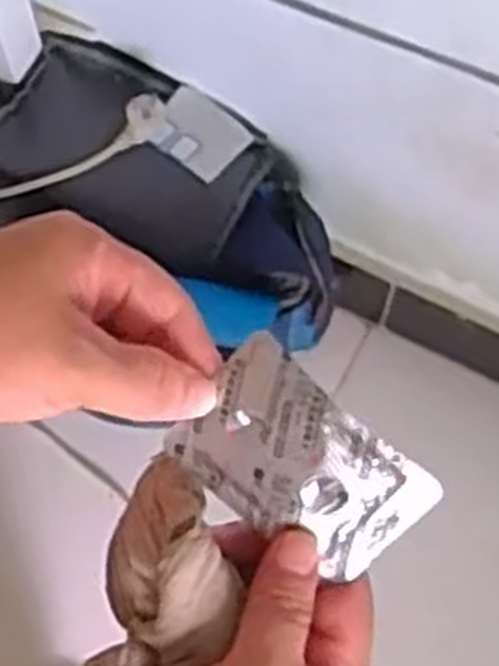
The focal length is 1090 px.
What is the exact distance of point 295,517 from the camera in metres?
0.362

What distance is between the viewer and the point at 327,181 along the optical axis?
3.648 feet

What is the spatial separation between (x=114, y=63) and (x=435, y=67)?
1.152ft

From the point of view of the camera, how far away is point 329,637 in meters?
0.361

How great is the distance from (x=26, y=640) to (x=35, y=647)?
13 mm

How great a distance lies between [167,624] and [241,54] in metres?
0.732

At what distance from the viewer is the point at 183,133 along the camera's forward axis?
1075mm

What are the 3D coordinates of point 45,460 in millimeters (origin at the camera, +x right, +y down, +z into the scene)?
(-236, 148, 1247)

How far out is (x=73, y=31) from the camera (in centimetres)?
108.9

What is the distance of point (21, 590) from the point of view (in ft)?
3.941

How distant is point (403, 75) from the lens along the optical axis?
0.915 m

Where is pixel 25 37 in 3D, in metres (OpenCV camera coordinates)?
(-0.215, -0.280, 1.085)

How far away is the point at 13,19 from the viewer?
1067 mm

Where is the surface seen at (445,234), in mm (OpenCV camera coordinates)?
(192, -94, 1093)

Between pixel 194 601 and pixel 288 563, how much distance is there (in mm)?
34

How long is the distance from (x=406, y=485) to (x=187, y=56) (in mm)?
778

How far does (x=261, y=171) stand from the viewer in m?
1.061

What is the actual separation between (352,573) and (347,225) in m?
0.827
